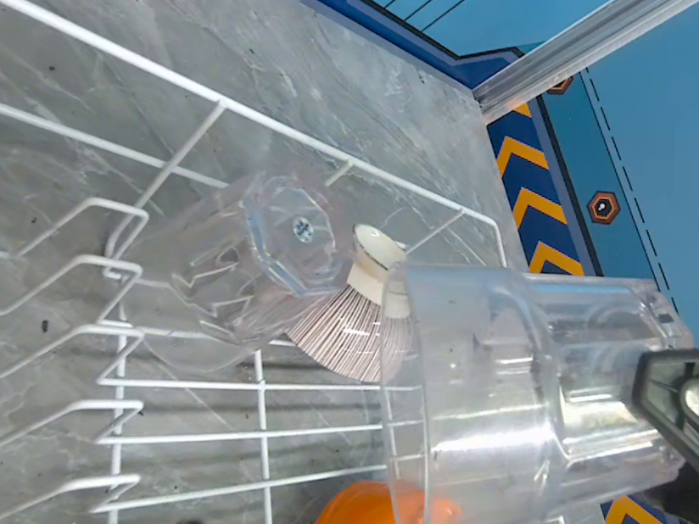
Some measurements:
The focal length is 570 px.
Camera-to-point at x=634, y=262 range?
70.9 cm.
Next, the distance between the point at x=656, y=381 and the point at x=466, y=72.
72.2 cm.
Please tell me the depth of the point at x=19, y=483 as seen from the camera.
28.4 cm.
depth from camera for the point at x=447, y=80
74.7 cm.
